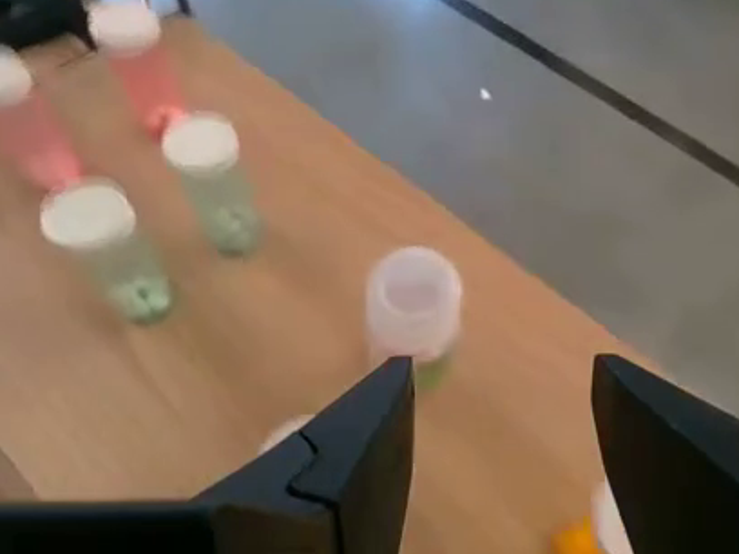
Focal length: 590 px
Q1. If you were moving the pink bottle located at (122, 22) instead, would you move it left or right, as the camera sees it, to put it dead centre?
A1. right

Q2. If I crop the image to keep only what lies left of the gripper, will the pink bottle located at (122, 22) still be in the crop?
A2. yes

